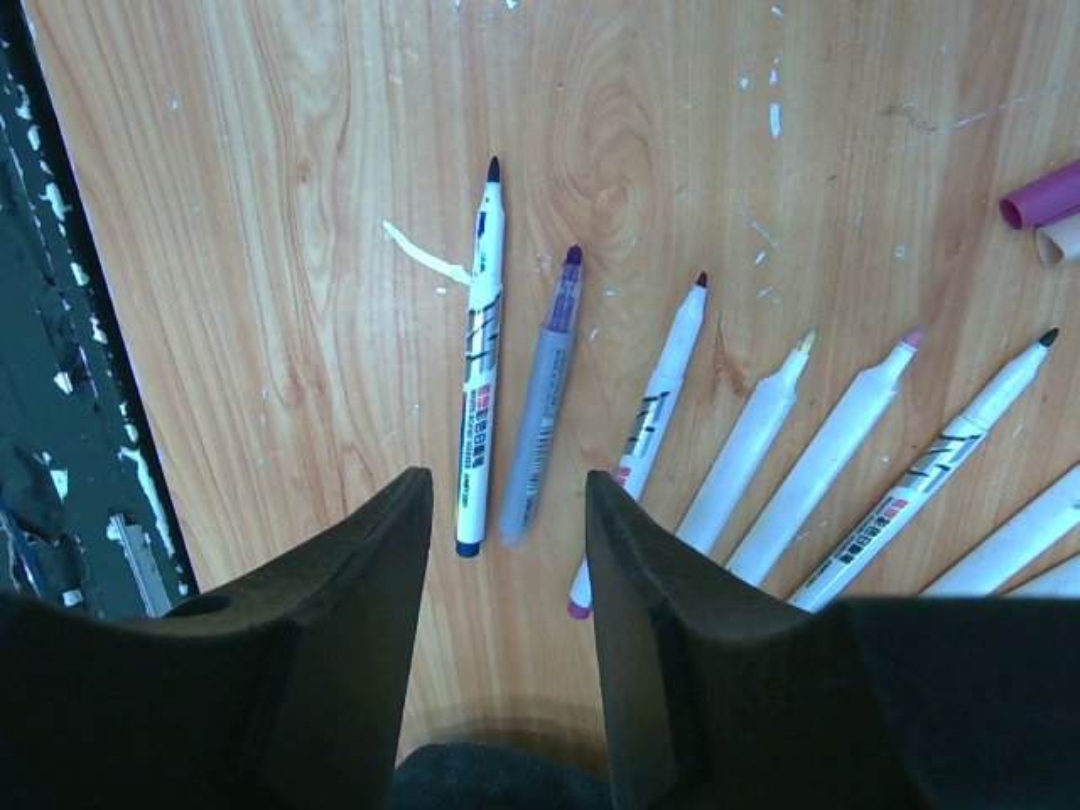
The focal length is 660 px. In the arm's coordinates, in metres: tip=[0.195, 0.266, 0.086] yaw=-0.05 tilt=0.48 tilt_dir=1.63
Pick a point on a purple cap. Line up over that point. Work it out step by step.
Purple cap: pixel (1043, 201)
Where the gripper would land: (527, 383)
Gap right in the image ≈ 0.139 m
Gap up in the image ≈ 0.059 m
Image right, in the arm's axes = (cos(yaw), sin(yaw)) = (cos(-0.05), sin(-0.05)) = (0.999, -0.050)
Image up, in the arm's axes = (-sin(yaw), cos(yaw)) = (0.050, 0.999)
Move = gap right × image right + gap up × image up = 0.139 × (0.999, -0.050) + 0.059 × (0.050, 0.999) = (0.142, 0.052) m
Goal = tip + move = (0.195, 0.266) + (0.142, 0.052) = (0.337, 0.318) m
Length of the move = √(0.142² + 0.052²) = 0.151 m
Lined up before moving (within 0.02 m)? 0.151 ≥ 0.02, so no
